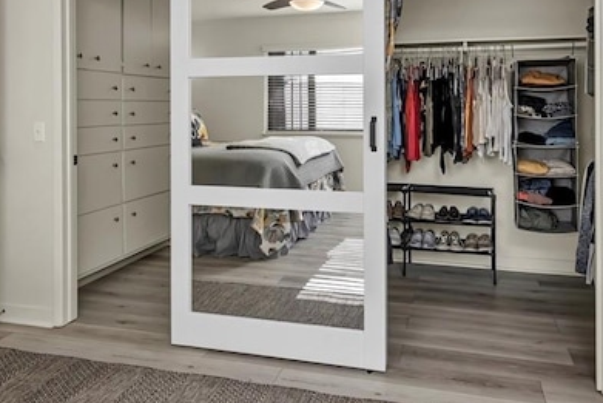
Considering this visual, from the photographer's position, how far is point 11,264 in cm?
336

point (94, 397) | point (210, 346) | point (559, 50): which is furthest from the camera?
point (559, 50)

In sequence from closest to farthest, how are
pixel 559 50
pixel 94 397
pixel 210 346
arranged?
1. pixel 94 397
2. pixel 210 346
3. pixel 559 50

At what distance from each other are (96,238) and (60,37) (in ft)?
5.07

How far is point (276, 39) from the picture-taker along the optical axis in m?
2.67

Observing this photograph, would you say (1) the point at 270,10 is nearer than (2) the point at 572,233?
Yes

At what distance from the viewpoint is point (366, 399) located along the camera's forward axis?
2.40m

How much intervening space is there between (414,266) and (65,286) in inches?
102

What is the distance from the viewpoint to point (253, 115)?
2812 millimetres

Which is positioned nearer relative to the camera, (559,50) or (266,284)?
(266,284)

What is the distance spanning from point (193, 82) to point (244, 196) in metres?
0.67

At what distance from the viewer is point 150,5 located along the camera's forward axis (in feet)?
14.9

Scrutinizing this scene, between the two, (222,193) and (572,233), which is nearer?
(222,193)

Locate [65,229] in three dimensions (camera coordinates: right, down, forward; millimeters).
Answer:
(-1394, 157, 3226)

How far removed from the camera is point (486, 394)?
2.43 metres

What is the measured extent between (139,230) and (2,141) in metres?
1.51

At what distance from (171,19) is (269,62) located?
2.02 feet

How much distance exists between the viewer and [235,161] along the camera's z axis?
9.35ft

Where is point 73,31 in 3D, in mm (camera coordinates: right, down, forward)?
(-1368, -1022, 3179)

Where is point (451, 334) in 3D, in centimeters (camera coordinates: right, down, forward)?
(86, 76, 310)

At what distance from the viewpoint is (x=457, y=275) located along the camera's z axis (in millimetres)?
4159

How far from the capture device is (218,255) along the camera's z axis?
297cm

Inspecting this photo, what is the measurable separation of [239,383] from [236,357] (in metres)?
0.31
